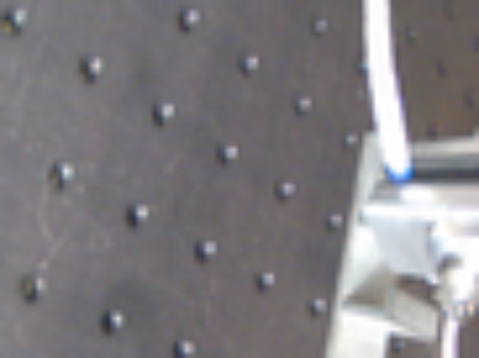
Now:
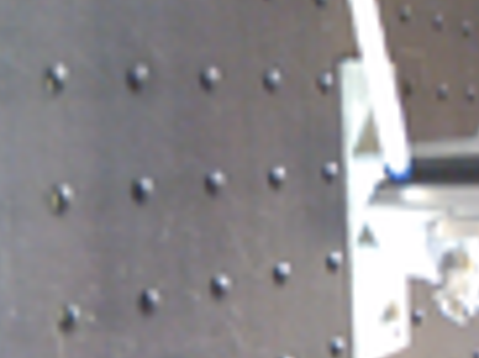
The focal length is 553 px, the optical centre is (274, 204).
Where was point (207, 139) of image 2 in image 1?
[232, 114]
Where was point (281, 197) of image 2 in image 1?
[283, 212]
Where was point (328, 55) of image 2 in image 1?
[357, 121]
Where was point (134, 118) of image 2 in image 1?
[175, 51]
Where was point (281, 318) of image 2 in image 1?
[253, 325]
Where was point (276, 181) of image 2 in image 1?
[282, 195]
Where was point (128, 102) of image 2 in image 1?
[174, 35]
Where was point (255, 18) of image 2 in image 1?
[301, 45]
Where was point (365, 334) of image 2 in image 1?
out of view
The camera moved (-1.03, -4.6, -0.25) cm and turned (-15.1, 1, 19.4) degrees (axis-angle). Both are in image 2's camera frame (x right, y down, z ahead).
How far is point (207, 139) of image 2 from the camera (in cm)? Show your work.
Same point in image 1: (232, 114)
Lens distortion: too large to triangulate
Estimated depth ≈ 17.1 cm
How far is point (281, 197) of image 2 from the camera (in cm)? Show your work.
Same point in image 1: (283, 212)
Lens distortion: small
Corrected for the turn = (283, 212) rotated by (15.1, -1, -19.4) degrees = (251, 64)
Parallax in y = 64 - 197 = -133 px
Pixels from centre = 64 - 204 = -140 px
Depth = (focal length * move down - pixels from centre * move ahead) / parallax = (553 * (-4.6) - (-140) * (-0.25)) / (-133) = (-2543.8 - 35) / (-133) = -2578.8 / (-133) = 19.4 cm
